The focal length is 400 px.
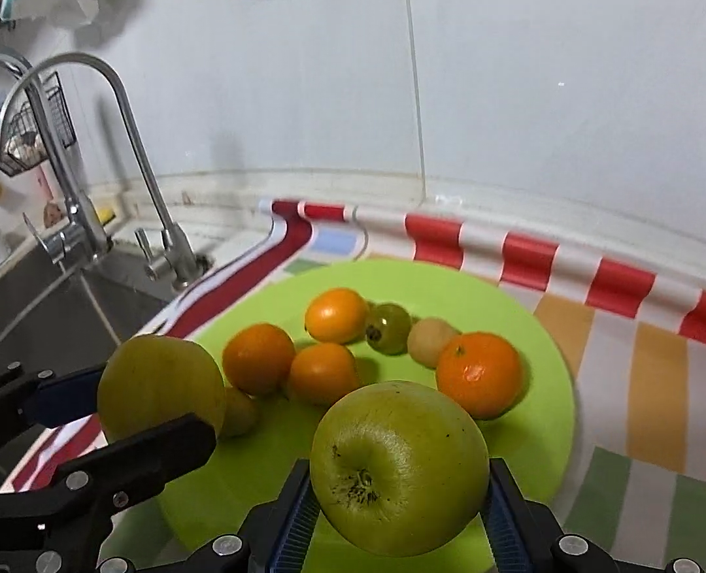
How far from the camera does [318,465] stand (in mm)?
100

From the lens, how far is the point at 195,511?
153mm

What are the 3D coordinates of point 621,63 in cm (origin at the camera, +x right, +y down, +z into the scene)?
(14.4, -13.9, 16.8)

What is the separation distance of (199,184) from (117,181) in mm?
258

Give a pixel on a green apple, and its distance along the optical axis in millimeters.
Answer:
(400, 466), 86 millimeters

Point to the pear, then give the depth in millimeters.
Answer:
(158, 388), 118 millimeters

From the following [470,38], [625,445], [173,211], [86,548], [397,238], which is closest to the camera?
[86,548]

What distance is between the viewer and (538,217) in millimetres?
255

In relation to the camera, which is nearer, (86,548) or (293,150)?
(86,548)

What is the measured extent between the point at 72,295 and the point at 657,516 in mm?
649

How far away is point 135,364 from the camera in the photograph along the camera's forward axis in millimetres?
119

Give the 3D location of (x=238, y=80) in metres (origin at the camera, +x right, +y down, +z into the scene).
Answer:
(-0.110, -0.197, 0.334)

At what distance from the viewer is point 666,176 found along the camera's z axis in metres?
0.185

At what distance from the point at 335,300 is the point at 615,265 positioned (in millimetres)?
175

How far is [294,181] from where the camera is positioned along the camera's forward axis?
37.1 centimetres

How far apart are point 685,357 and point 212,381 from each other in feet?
0.867

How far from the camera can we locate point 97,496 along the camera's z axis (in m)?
0.078

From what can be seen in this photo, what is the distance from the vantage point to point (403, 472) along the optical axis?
0.085m

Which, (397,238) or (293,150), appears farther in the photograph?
(293,150)
